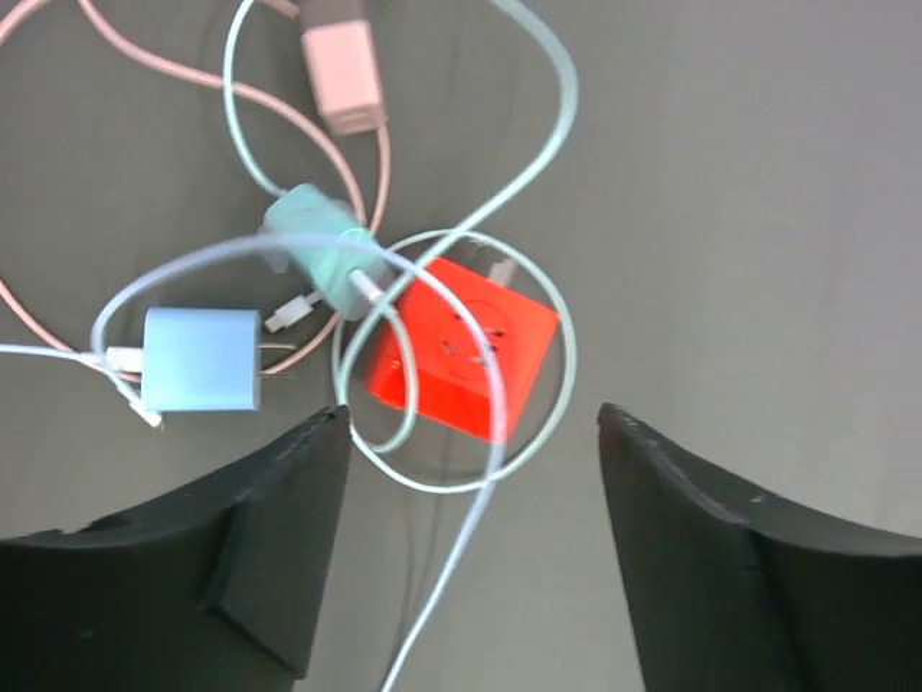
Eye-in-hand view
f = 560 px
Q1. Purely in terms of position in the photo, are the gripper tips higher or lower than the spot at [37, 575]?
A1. In the photo, the gripper tips appear higher than the spot at [37, 575].

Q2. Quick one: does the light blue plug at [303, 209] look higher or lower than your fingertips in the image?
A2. In the image, the light blue plug at [303, 209] appears higher than the fingertips.

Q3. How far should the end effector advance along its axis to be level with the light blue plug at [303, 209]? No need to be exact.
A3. 0.10 m more.

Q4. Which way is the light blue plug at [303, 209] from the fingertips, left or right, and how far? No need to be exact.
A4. My estimate is 0.07 m to the left.

